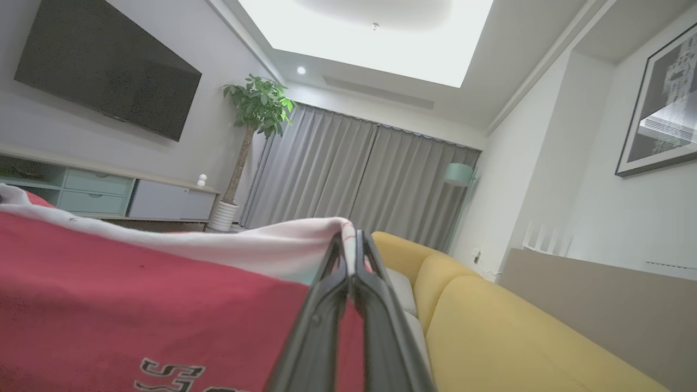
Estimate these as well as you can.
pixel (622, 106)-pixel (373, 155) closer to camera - pixel (622, 106)
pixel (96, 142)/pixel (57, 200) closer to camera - pixel (57, 200)
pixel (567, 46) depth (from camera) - 1.66 m
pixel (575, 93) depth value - 1.53 m
